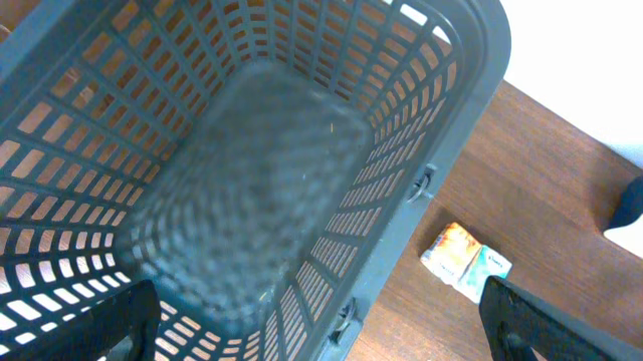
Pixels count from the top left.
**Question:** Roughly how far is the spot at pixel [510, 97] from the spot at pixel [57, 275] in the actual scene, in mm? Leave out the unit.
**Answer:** 674

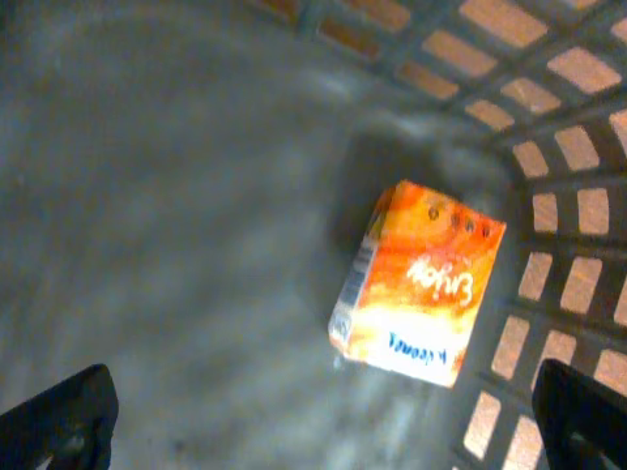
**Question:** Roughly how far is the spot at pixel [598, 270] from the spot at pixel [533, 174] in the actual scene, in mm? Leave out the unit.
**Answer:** 52

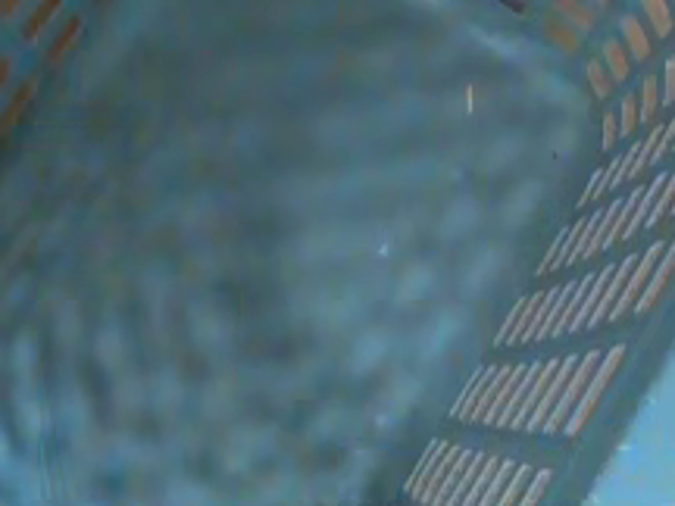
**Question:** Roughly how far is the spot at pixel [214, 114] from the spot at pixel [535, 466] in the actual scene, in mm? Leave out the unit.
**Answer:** 270

